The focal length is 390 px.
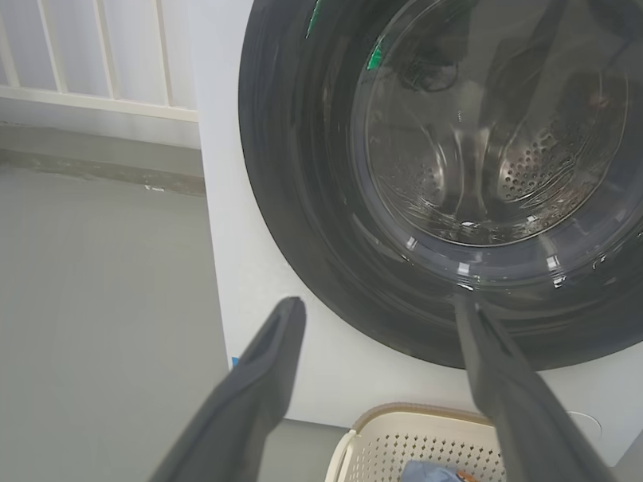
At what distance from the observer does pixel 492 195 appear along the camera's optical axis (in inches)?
16.20

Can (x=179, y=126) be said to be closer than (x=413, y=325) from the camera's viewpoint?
No

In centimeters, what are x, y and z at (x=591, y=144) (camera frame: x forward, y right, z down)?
(35.4, 26.4, -9.7)

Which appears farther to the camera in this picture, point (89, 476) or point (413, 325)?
point (89, 476)

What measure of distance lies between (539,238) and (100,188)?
1378mm

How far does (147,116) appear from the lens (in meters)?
1.506

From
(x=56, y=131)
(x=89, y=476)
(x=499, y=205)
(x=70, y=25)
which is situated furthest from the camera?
(x=56, y=131)

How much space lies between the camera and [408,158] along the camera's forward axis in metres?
0.415

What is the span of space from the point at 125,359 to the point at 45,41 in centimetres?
114.0

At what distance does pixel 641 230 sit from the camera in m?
0.333

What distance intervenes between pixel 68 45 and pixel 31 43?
0.122 meters

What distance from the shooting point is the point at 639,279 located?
33.9cm

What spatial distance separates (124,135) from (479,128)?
147.1cm

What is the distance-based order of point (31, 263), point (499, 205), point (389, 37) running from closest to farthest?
1. point (389, 37)
2. point (499, 205)
3. point (31, 263)

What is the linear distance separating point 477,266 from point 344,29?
0.280 meters

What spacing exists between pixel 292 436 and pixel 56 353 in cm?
45.2

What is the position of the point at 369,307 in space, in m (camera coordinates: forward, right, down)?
(0.433, 0.053, 0.074)

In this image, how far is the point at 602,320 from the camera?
36.2 centimetres

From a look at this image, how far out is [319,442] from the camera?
59.1 centimetres

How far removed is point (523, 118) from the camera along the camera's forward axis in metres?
0.367

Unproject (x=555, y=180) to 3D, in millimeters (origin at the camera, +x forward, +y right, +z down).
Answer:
(383, 244, -64)

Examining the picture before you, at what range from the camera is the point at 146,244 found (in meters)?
1.103

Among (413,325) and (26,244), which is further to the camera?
(26,244)
